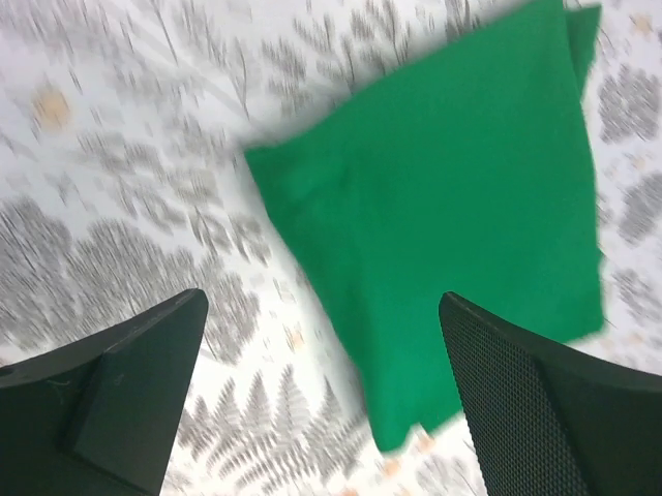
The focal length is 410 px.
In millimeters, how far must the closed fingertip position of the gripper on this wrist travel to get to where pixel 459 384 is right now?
55

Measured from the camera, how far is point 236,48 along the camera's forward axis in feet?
0.624

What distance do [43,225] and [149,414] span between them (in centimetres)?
13.0

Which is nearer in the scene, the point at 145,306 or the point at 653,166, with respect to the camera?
the point at 145,306

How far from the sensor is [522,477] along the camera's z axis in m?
0.087

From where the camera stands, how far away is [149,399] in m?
0.105

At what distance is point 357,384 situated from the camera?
0.932 ft

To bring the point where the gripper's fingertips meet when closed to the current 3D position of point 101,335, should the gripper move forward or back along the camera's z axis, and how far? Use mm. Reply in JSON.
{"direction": "back", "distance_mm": 49}

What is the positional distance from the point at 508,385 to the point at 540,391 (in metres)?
0.015

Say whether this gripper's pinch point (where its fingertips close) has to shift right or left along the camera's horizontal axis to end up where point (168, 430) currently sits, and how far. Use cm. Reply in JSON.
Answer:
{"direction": "left", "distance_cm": 4.4}

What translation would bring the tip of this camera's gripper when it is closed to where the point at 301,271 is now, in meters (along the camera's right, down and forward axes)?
(-0.011, -0.007, 0.091)

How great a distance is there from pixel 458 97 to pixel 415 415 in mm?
207

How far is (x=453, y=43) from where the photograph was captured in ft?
0.716

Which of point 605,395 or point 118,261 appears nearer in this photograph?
point 605,395

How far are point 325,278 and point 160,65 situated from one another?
134mm

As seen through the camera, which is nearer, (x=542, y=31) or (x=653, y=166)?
(x=542, y=31)

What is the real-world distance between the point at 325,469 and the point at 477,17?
316 millimetres

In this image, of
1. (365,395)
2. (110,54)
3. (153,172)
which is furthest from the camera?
(365,395)

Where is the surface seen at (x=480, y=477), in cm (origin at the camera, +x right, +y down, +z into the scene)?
(14.7, 21.1, 37.4)

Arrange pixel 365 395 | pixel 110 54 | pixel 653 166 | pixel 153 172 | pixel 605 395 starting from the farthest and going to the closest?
pixel 653 166, pixel 365 395, pixel 153 172, pixel 110 54, pixel 605 395

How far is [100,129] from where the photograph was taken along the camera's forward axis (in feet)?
0.599

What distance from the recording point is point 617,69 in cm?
27.2

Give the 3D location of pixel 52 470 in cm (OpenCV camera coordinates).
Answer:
(-4.7, 3.8, 7.0)

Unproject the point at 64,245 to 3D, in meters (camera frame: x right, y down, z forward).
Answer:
(-0.124, -0.003, 0.193)

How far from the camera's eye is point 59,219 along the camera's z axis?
188 millimetres

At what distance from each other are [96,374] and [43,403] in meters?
0.015

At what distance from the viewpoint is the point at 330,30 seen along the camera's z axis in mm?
202
